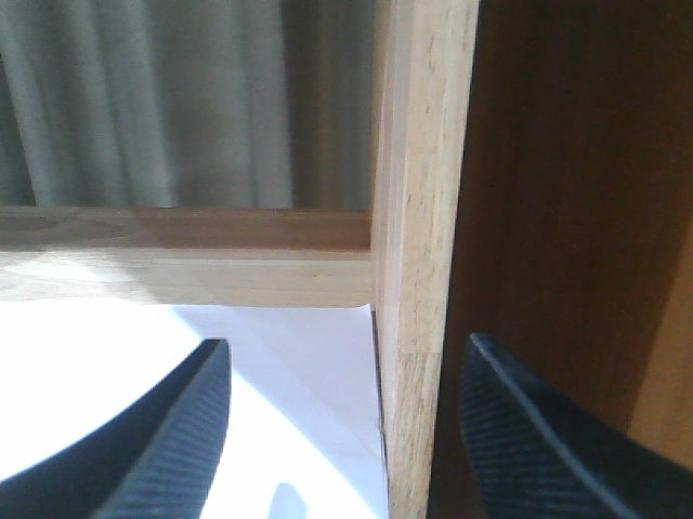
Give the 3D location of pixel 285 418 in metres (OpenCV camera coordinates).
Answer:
(-0.028, 0.083, 0.253)

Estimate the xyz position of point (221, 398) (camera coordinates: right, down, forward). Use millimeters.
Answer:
(-26, 32, 111)

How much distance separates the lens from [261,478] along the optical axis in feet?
0.746

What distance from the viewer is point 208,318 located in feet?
1.088

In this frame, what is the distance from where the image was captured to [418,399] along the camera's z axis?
0.174 metres

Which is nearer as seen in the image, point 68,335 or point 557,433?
point 557,433

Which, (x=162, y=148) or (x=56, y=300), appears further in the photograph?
(x=162, y=148)

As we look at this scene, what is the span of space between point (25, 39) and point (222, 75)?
18.6cm

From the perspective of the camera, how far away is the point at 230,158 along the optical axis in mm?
590

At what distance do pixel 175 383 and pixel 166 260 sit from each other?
0.306 meters

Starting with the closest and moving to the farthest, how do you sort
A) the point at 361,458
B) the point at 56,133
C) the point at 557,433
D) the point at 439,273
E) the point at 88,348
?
the point at 557,433 < the point at 439,273 < the point at 361,458 < the point at 88,348 < the point at 56,133

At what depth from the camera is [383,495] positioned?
0.207 m

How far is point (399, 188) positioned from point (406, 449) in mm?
90

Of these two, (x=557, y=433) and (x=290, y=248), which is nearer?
(x=557, y=433)

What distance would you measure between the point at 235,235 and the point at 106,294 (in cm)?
10.3

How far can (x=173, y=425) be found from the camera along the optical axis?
0.085 metres

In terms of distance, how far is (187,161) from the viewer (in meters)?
0.588

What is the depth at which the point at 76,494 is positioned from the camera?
0.211 feet

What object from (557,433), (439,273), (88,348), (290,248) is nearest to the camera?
(557,433)

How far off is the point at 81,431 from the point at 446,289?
193 mm

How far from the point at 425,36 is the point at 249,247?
0.297 meters

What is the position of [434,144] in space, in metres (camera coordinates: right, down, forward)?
(0.022, -0.024, 0.133)

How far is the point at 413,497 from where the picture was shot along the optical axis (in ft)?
0.639
